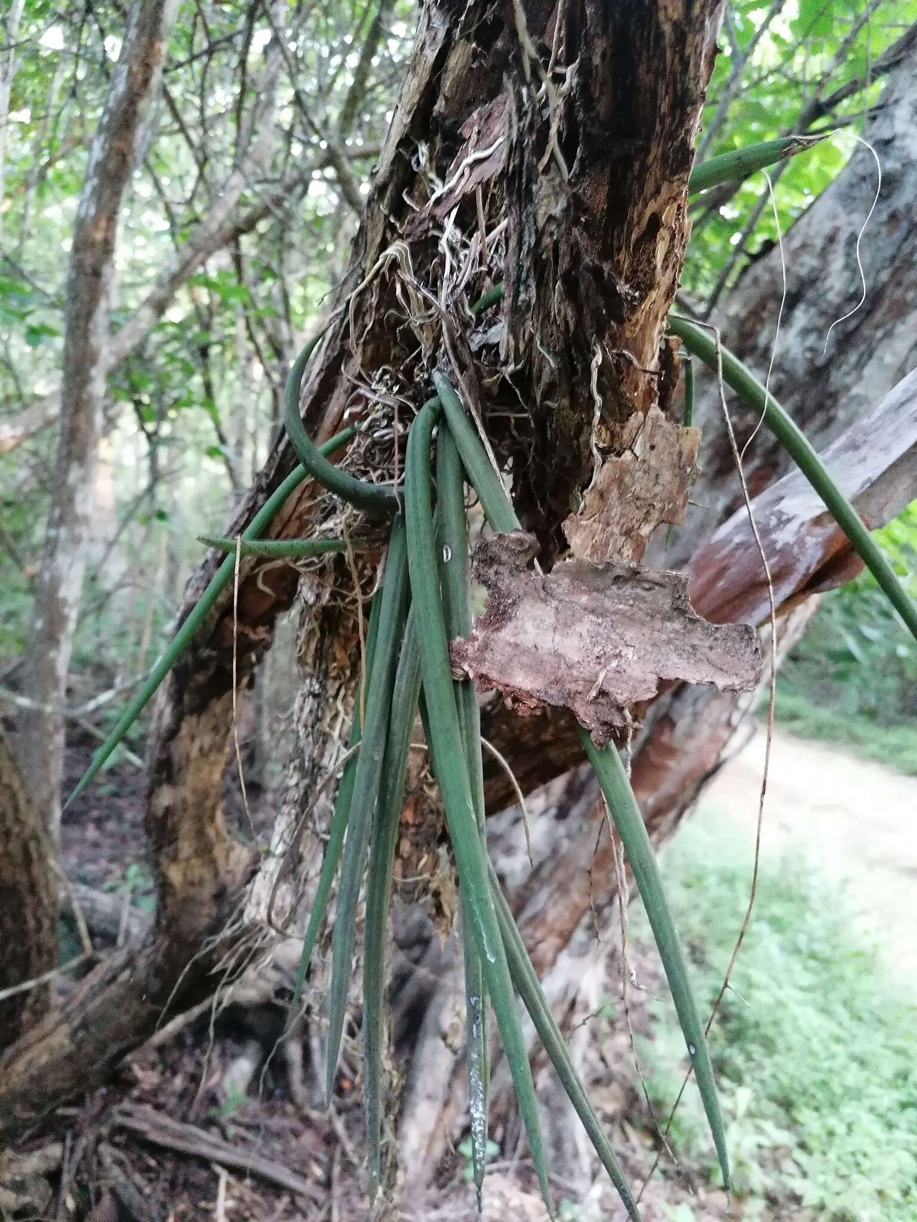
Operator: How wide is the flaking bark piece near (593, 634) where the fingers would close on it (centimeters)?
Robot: 6.0 cm
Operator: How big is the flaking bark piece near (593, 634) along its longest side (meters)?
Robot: 0.106 m
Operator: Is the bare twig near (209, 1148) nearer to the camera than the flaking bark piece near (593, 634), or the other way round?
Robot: the flaking bark piece
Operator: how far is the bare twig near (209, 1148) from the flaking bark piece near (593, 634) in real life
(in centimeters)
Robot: 88.8 cm
